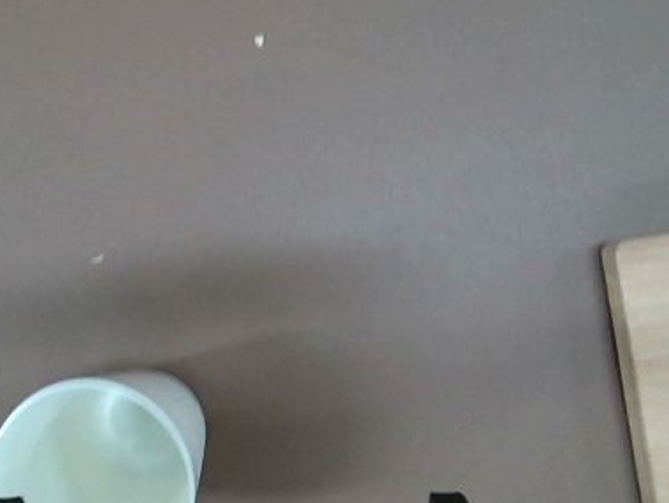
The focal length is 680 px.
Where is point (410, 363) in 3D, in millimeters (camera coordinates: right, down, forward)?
(34, 51, 316)

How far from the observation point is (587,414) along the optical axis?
0.32 meters

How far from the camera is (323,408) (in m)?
0.32

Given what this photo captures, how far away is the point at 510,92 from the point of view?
0.32 metres

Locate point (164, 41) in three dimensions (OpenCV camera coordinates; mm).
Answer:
(-80, -99, 315)

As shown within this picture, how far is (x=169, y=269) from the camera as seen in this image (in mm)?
314

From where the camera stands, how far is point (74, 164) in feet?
1.03

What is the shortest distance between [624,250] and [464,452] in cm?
11.6

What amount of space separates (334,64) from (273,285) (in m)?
0.11

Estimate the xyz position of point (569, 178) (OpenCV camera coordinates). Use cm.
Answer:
(10.6, -3.3, 31.8)

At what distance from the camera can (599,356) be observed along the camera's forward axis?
318 mm

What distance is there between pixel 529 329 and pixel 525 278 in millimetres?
23

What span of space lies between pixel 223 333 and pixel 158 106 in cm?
11.1

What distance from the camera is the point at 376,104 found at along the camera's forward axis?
31.6 cm

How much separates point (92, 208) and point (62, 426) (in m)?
0.10

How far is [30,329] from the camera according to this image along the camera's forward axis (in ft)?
1.03

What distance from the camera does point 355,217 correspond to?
1.037 ft

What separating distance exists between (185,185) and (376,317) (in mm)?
108
